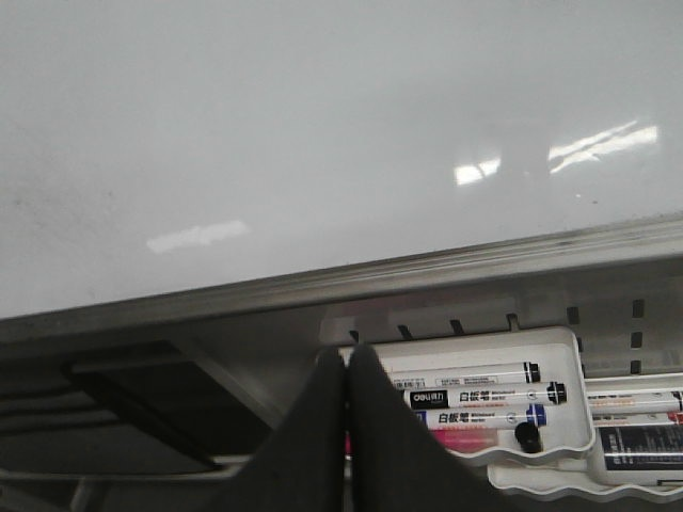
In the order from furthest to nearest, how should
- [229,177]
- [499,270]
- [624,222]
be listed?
[229,177]
[499,270]
[624,222]

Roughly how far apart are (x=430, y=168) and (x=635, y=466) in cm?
27.3

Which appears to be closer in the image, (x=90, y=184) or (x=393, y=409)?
(x=393, y=409)

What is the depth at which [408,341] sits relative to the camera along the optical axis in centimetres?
41.8

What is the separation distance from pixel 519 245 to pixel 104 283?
0.845 feet

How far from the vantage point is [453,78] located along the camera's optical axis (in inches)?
9.85

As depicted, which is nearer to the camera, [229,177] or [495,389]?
[229,177]

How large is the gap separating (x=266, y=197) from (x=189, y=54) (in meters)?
0.09

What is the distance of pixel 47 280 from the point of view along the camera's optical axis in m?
0.36

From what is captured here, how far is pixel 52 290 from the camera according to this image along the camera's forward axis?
35.7 cm

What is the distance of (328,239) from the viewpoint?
28.6cm

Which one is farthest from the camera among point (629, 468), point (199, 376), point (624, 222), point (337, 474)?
point (199, 376)

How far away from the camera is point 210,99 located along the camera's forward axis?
0.956 ft

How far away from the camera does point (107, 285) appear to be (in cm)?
34.1

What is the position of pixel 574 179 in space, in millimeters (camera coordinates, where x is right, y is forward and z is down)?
(105, 242, -30)

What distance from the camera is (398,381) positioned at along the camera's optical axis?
0.40m

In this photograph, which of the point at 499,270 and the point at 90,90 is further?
the point at 90,90

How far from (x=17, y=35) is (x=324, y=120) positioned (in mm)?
207

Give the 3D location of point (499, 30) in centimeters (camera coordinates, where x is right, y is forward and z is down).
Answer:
(7.0, 24.0, -9.8)

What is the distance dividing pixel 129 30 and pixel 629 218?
28.0 centimetres

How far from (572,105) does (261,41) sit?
158 mm

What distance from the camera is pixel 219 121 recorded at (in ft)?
0.96

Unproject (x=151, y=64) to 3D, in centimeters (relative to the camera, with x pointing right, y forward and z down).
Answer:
(-11.1, 29.9, -10.2)
